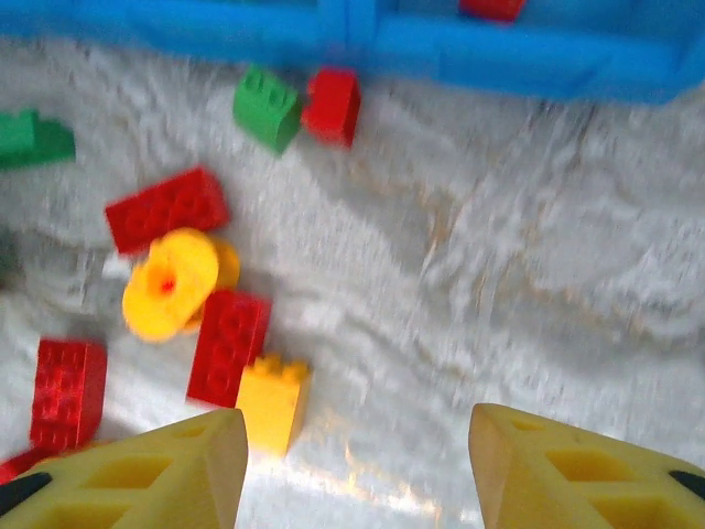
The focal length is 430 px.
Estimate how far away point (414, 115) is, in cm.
24.7
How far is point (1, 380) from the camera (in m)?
0.277
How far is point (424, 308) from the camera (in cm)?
24.4
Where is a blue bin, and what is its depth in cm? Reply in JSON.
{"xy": [622, 50], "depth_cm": 18.0}
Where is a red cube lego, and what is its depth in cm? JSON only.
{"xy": [69, 382], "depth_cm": 24.6}
